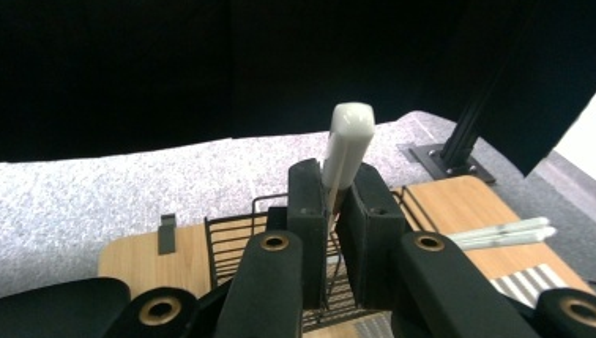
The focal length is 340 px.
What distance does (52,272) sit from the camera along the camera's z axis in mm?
1046

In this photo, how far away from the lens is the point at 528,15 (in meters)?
1.15

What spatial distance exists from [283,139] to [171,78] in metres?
0.70

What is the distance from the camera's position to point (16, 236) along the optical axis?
1.12 metres

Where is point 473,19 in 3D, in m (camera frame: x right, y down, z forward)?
(0.646, -0.548, 1.247)

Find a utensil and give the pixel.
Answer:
(350, 138)

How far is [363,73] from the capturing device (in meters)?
1.30

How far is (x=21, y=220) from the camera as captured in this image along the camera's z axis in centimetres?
117.5

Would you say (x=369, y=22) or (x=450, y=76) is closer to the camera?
(x=369, y=22)

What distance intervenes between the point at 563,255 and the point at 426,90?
82.4 centimetres

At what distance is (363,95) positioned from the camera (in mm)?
1383

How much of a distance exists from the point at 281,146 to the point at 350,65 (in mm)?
538

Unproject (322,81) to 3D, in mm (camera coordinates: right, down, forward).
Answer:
(90, -322, 1259)

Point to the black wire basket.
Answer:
(237, 244)

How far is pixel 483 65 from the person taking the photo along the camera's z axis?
135.8 centimetres

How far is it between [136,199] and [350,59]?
955mm

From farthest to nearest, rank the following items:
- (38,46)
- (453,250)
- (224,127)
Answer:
(224,127), (38,46), (453,250)

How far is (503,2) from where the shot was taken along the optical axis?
3.891ft

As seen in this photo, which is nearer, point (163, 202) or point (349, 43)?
point (349, 43)
